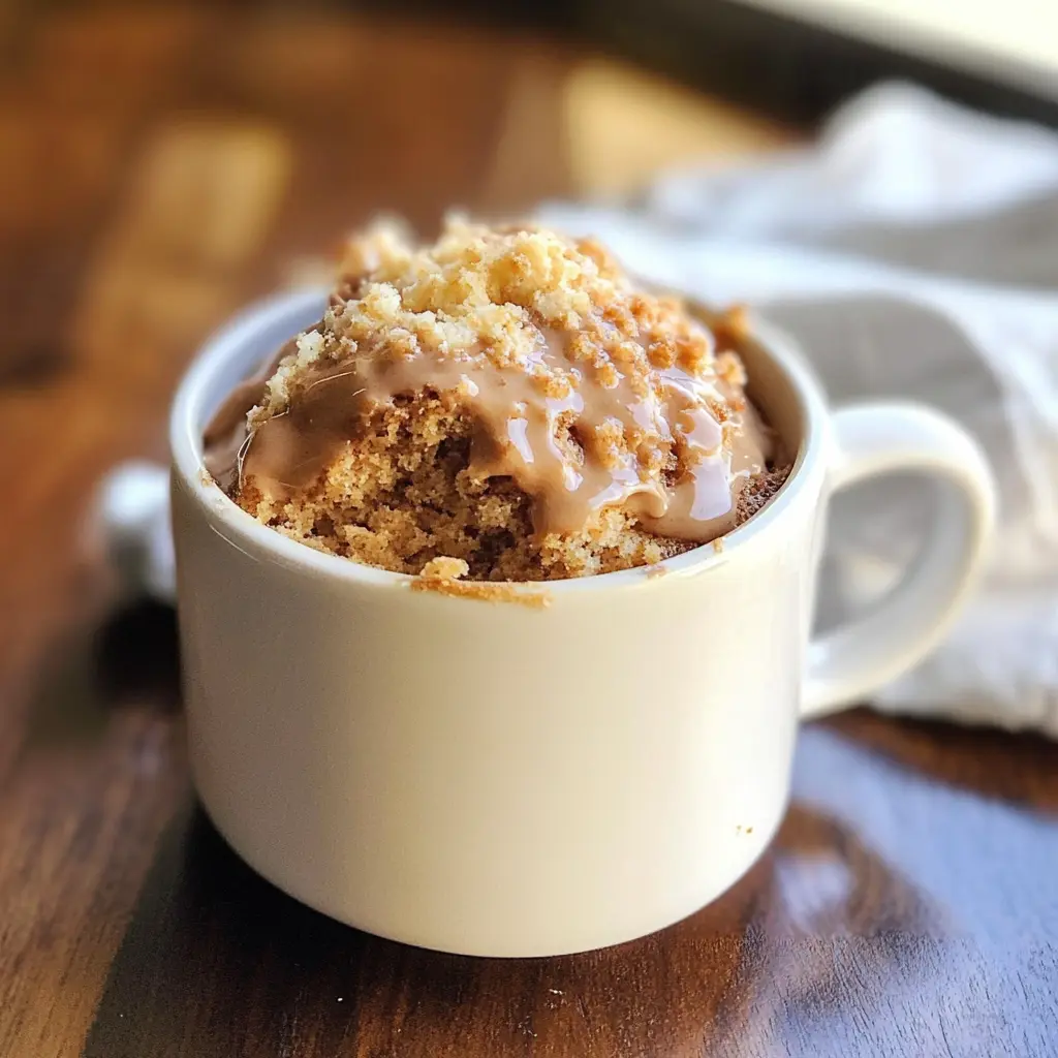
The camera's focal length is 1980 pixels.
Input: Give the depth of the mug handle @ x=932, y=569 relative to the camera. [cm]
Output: 30.9 cm
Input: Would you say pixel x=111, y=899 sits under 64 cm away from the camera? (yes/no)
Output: yes
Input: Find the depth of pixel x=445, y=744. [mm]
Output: 250 mm
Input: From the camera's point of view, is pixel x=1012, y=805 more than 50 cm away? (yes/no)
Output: no
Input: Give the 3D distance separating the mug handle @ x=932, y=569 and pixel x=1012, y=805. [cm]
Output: 3.9 cm
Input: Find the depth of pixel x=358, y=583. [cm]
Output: 24.5 cm
